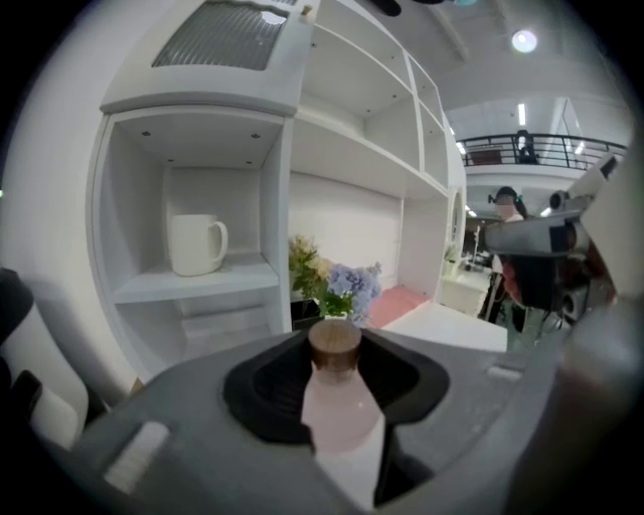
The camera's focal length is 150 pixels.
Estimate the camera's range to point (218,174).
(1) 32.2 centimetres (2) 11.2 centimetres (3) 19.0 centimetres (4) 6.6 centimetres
(1)

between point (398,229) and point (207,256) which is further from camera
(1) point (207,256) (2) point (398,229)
(2)

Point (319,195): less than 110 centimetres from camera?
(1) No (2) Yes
(2)

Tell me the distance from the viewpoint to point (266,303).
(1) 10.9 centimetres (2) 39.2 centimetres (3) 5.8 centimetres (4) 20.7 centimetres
(2)

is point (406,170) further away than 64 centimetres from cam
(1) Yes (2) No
(2)

